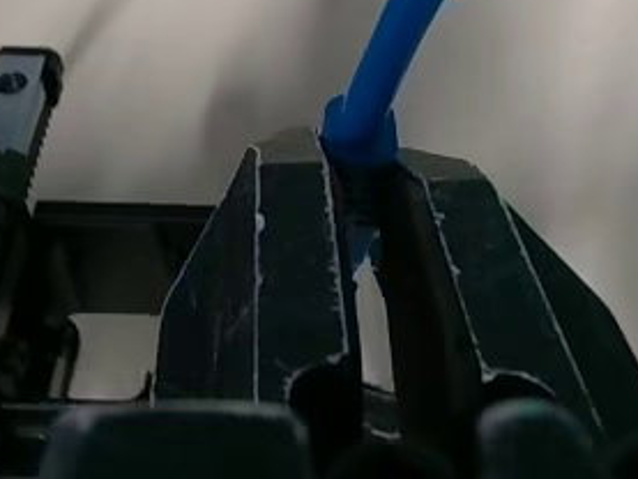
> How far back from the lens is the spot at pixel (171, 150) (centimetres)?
It's 18.9 centimetres away.
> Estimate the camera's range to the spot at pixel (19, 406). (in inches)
4.9 inches from the camera.
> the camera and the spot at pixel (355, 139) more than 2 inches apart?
yes
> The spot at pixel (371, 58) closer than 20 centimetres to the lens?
yes
